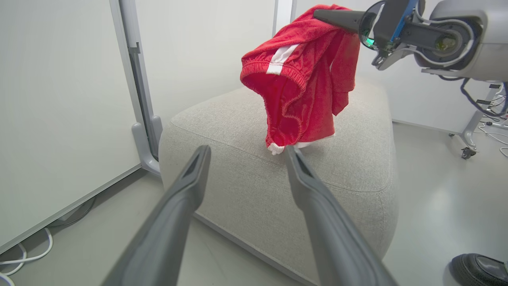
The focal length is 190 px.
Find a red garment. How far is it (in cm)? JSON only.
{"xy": [301, 91], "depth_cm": 26.6}
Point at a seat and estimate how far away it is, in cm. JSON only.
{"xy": [245, 187], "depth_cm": 37.6}
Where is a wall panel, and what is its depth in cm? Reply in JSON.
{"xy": [59, 118], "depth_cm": 48.4}
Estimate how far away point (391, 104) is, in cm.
132.1
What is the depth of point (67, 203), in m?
0.55
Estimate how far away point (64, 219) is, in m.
0.58
